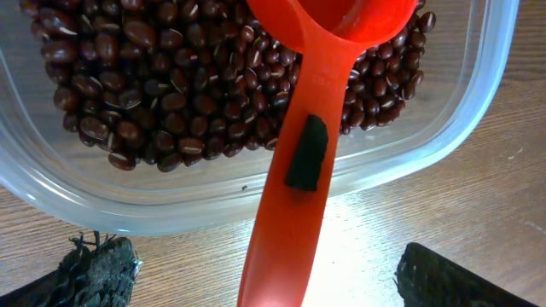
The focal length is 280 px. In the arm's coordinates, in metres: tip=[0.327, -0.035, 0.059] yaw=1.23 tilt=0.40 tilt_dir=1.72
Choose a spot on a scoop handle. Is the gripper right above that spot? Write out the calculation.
Scoop handle: at (291, 211)
Spot straight below the gripper: (229, 186)
Offset right in the picture ≈ -0.002 m
Offset up in the picture ≈ 0.027 m (as if seen from straight overhead; perspective puts the point's pixel below the landing spot)
Picture right, in the arm's axes = (cos(yaw), sin(yaw)) = (cos(1.23), sin(1.23)) = (0.334, 0.942)
Picture up, in the arm's axes = (-sin(yaw), cos(yaw)) = (-0.942, 0.334)
Move = offset right × picture right + offset up × picture up = -0.002 × (0.334, 0.942) + 0.027 × (-0.942, 0.334) = (-0.026, 0.007) m
Target = tip + move = (0.327, -0.035) + (-0.026, 0.007) = (0.301, -0.028) m
Length of the move = √((-0.026)² + 0.007²) = 0.027 m
Lined up (within 0.02 m)? 0.027 ≥ 0.02, so no
